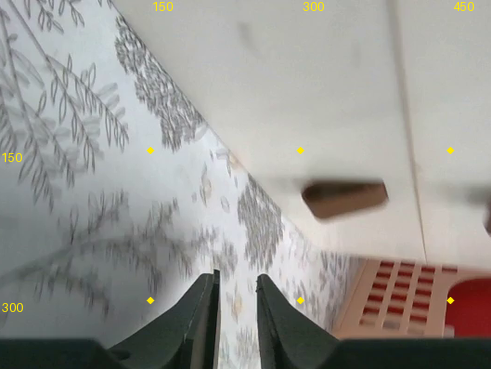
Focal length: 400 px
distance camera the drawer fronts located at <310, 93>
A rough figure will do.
Around 129 millimetres.
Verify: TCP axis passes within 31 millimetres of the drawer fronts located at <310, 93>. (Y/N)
N.
